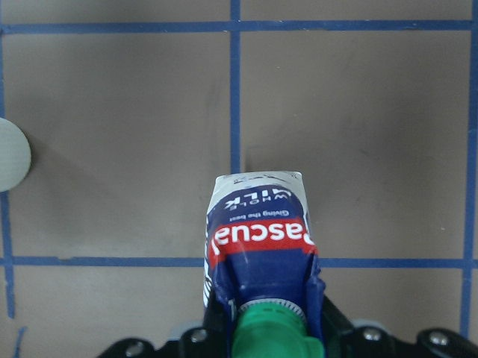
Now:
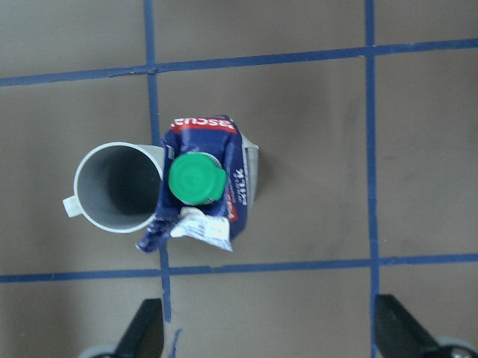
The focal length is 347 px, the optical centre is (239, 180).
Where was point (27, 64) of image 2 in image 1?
out of view
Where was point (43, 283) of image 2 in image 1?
out of view
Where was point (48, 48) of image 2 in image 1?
out of view
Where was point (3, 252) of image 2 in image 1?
out of view
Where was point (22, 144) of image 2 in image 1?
out of view
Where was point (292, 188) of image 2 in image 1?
hidden
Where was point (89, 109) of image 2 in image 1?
out of view
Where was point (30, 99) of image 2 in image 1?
out of view
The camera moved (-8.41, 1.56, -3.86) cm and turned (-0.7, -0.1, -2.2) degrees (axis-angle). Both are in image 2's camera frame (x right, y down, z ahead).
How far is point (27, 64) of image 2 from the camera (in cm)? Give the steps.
In image 1: out of view, so can't triangulate
Estimated depth ≈ 39.6 cm
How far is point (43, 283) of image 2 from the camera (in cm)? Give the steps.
In image 1: out of view, so can't triangulate
Estimated depth ≈ 42.0 cm
